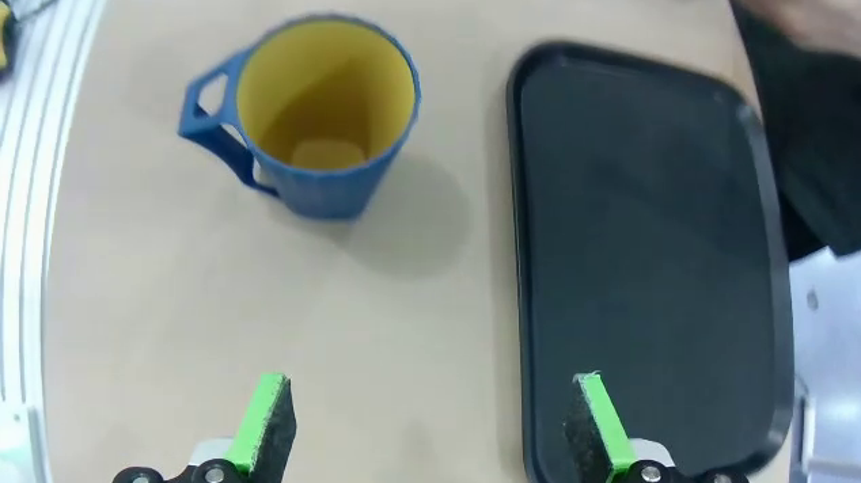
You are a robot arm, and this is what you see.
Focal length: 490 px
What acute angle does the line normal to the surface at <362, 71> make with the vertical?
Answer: Approximately 88 deg
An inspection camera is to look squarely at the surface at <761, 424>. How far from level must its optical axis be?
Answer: Approximately 87 deg
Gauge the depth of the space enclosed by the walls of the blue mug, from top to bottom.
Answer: Approximately 116 millimetres
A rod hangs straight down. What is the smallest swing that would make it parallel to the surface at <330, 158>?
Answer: Approximately 77 deg
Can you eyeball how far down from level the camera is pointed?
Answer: Approximately 74 deg
